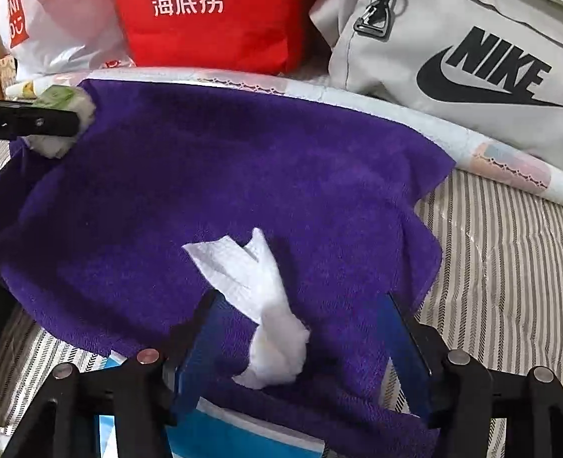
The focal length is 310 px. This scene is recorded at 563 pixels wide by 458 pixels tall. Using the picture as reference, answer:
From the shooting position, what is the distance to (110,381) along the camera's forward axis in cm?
7.2

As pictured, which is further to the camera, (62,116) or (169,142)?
(169,142)

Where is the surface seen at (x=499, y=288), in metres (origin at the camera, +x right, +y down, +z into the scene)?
(0.151, 0.043, 0.173)

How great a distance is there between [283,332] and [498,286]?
155 millimetres

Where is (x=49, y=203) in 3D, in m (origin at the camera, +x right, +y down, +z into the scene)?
(-0.201, -0.019, 0.210)

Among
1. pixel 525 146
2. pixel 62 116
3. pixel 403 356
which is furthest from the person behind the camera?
pixel 525 146

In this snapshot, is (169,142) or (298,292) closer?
(298,292)

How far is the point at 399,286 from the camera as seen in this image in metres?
0.141

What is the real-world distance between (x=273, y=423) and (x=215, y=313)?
45 mm

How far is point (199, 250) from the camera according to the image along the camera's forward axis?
177 millimetres

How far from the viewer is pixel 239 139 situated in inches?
9.40

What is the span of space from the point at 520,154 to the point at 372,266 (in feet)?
0.596

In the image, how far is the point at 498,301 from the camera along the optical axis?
168 mm

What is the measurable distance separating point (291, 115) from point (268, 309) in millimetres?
148

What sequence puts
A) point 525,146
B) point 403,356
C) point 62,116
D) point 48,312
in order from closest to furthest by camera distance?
point 403,356, point 48,312, point 62,116, point 525,146

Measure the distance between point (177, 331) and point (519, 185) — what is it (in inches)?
10.90

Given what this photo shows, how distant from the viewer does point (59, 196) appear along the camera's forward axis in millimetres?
213

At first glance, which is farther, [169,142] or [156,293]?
[169,142]

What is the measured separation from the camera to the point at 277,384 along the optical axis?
126mm

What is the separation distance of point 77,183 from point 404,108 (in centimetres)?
28.2

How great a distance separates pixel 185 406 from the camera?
0.071 m

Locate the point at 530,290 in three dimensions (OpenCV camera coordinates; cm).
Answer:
(18.2, 4.8, 16.9)

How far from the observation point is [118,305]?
166 mm
